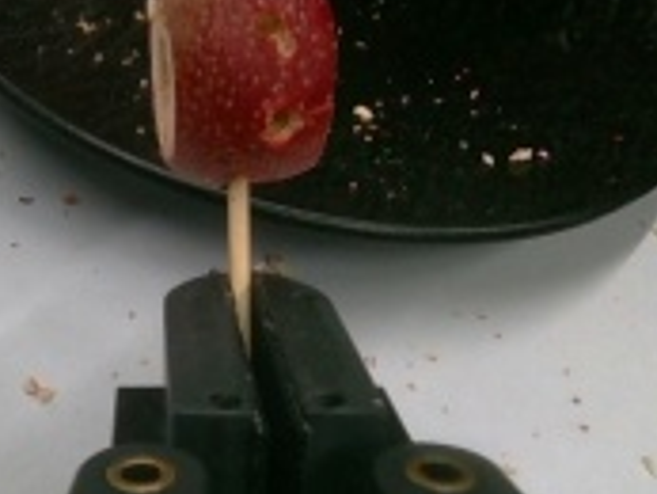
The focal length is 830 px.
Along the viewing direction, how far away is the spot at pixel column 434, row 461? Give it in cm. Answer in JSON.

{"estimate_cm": 7.4}

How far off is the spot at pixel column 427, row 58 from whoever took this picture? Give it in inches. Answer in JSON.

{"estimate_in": 8.8}

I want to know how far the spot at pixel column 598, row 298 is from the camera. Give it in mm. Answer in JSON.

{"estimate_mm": 198}

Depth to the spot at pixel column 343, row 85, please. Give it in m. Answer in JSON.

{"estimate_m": 0.205}

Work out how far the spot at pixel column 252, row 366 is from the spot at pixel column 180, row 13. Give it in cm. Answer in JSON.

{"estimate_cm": 4.1}

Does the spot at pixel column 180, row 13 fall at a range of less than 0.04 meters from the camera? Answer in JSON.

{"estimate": false}

